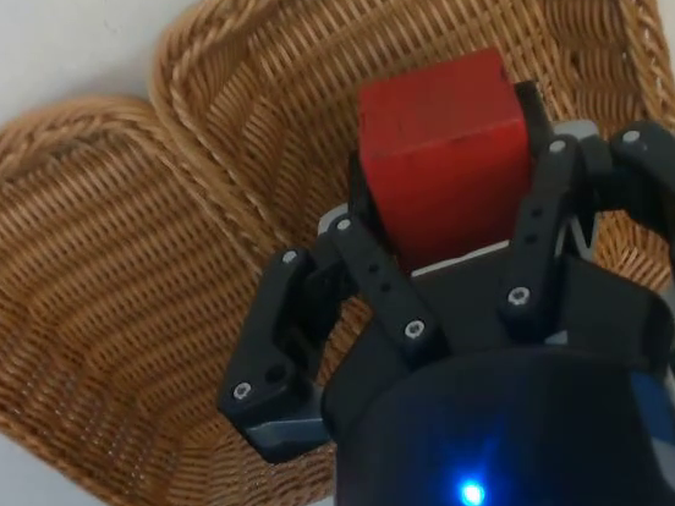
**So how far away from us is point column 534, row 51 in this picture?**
0.352m.

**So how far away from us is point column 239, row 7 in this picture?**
0.274m.

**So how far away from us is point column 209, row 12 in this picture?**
0.271m.

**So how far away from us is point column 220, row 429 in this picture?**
0.512m.

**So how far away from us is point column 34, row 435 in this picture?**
0.432m.

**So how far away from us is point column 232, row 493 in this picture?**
0.503m.

